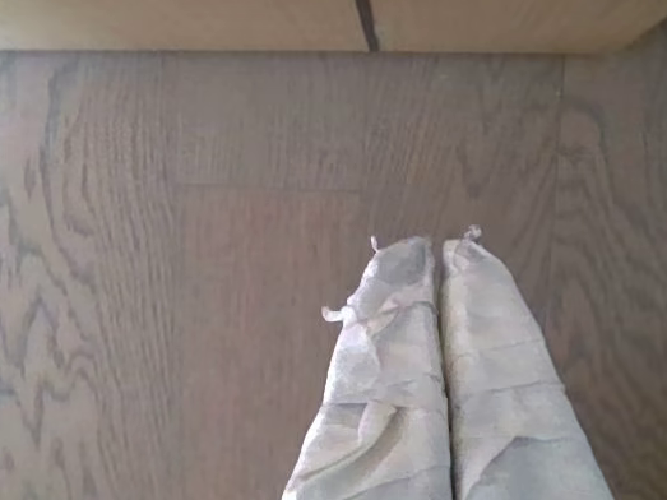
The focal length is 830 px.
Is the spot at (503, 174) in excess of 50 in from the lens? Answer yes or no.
No
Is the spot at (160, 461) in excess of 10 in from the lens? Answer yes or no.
Yes
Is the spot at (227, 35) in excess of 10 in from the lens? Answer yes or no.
Yes
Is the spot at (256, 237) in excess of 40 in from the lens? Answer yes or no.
No
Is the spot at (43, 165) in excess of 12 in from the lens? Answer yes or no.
Yes
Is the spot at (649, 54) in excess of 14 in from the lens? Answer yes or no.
Yes
